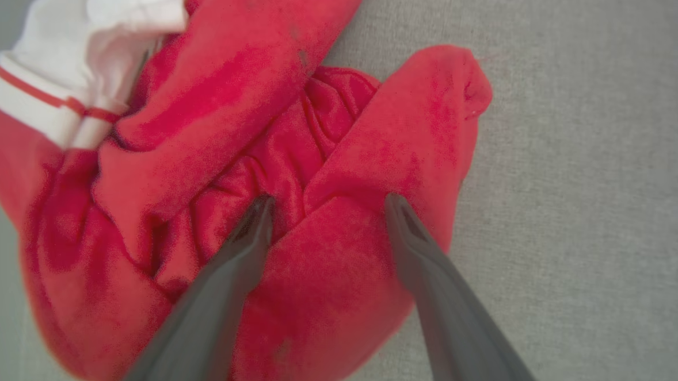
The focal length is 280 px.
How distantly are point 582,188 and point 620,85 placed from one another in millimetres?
61

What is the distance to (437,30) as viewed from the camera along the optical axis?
14.6 centimetres

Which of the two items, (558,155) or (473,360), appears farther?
(558,155)

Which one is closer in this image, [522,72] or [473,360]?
[473,360]

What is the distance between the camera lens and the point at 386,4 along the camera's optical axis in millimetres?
149

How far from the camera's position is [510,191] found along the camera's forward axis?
0.138 meters

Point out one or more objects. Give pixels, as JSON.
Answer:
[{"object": "garment", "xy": [232, 158]}]

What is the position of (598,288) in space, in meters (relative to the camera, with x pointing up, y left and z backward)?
(-0.049, -0.128, -0.133)

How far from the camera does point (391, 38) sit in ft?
0.483

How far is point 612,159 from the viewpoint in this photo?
0.136 meters

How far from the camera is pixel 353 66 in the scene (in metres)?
0.146

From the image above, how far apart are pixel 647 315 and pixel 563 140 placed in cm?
9.8

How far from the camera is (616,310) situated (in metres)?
0.133

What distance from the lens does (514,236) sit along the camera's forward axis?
0.448ft

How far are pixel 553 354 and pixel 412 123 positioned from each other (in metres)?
0.134

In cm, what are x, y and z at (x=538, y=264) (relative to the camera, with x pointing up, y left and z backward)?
(-3.6, -9.7, -13.5)

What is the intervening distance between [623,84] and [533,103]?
52mm
